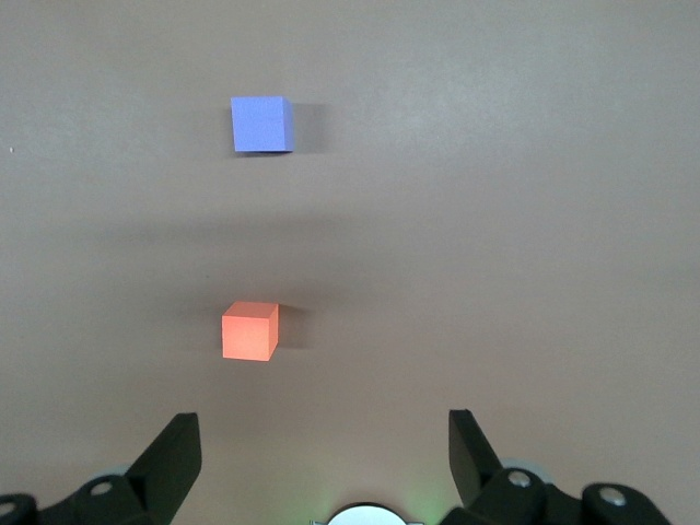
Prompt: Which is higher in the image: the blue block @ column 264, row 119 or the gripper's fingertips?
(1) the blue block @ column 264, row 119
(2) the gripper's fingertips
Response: (1) the blue block @ column 264, row 119

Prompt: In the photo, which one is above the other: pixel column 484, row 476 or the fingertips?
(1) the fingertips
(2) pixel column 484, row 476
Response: (1) the fingertips

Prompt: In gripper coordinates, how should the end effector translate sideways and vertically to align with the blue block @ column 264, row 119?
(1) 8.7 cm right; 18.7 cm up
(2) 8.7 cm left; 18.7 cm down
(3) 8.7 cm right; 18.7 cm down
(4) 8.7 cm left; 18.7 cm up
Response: (4) 8.7 cm left; 18.7 cm up

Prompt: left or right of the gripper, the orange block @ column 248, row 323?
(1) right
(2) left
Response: (2) left

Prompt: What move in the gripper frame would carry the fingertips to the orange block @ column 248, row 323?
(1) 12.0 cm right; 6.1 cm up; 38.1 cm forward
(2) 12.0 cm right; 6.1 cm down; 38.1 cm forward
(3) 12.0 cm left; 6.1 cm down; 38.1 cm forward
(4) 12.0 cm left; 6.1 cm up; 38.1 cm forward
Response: (3) 12.0 cm left; 6.1 cm down; 38.1 cm forward

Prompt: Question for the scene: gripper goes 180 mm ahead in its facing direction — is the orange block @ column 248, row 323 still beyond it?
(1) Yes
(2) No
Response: (1) Yes

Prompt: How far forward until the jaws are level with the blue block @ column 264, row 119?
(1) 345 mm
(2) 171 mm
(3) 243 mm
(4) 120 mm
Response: (1) 345 mm

